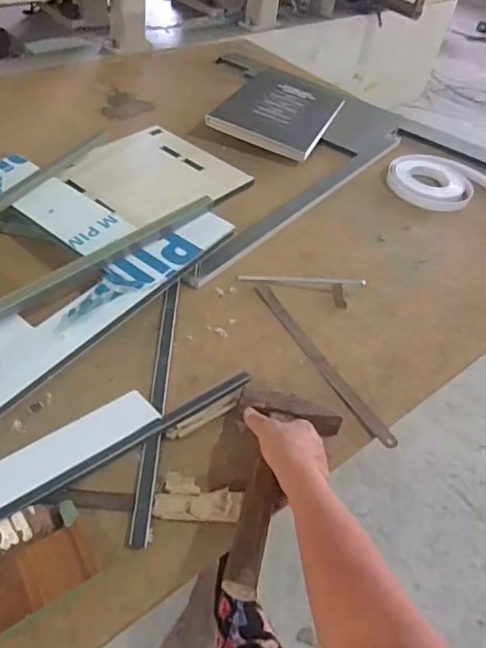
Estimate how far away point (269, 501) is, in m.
0.54
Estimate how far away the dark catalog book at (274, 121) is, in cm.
120.2
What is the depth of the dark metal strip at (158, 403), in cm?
65.1
